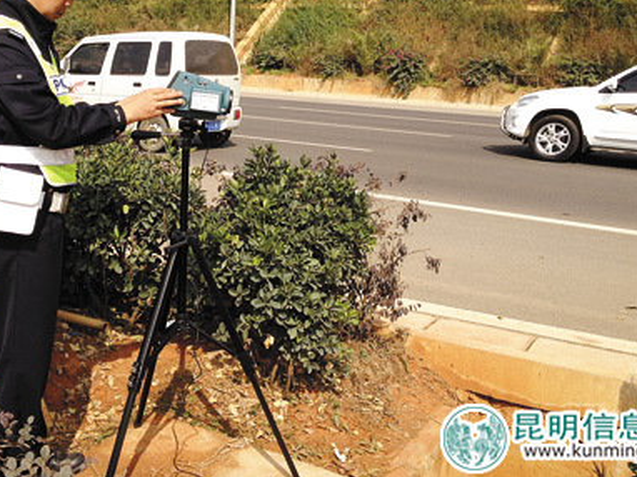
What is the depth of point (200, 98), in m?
2.455
